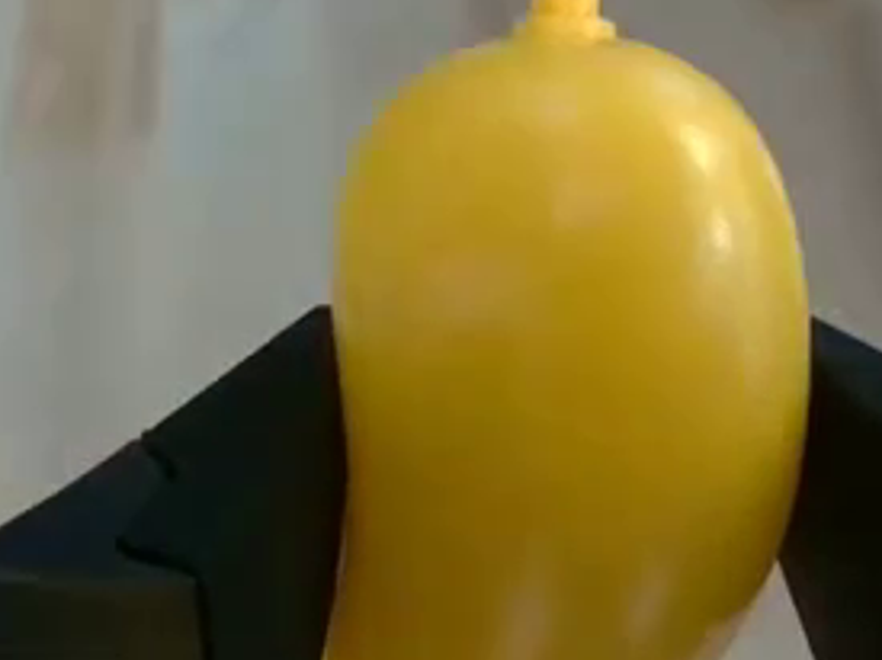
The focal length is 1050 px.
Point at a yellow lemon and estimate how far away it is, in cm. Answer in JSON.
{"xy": [566, 366], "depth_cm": 7.9}
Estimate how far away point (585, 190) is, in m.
0.080
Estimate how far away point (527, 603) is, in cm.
8.2
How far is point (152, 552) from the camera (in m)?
0.059
